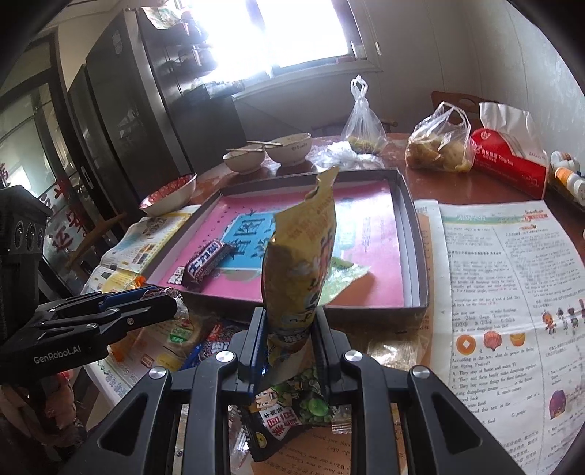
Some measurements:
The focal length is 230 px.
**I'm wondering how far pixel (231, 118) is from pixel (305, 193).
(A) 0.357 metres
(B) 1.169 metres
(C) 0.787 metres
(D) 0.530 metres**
B

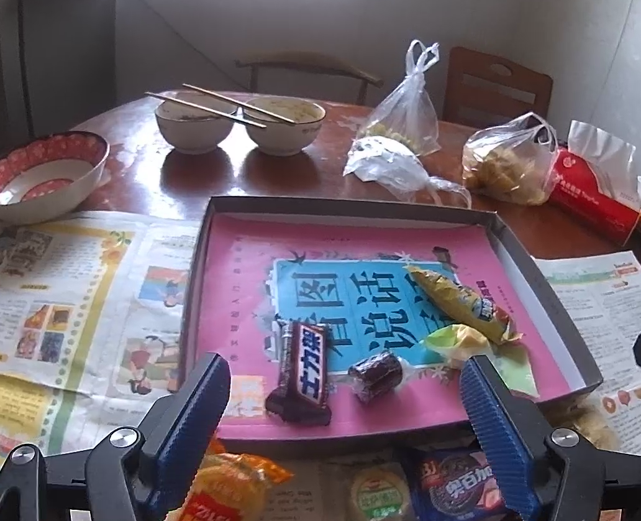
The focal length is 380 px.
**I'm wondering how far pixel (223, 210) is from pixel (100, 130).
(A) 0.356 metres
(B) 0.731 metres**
A

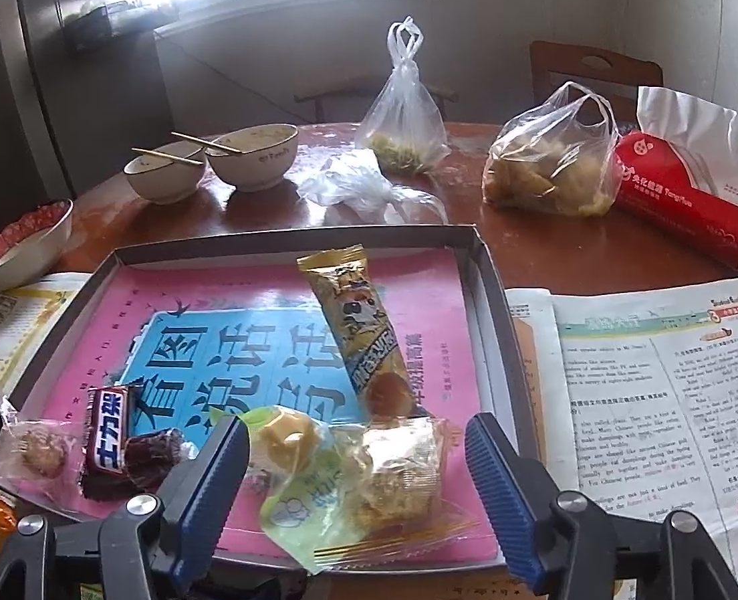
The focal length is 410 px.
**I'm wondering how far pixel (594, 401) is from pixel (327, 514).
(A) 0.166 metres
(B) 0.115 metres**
A

